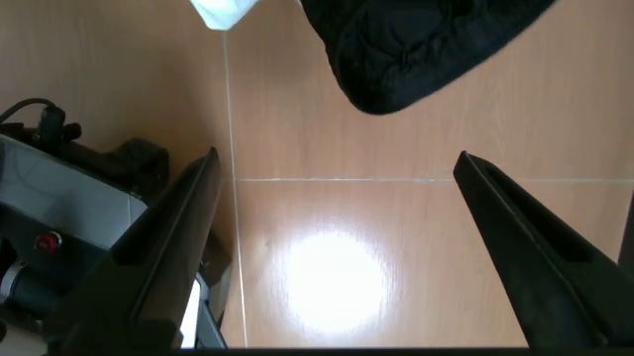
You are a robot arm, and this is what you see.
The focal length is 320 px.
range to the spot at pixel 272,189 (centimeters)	68.7
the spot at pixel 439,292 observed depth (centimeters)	72.2
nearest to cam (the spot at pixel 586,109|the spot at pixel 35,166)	spot at pixel 35,166
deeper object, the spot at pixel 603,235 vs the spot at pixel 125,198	spot at pixel 603,235
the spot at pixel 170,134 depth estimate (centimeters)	67.4
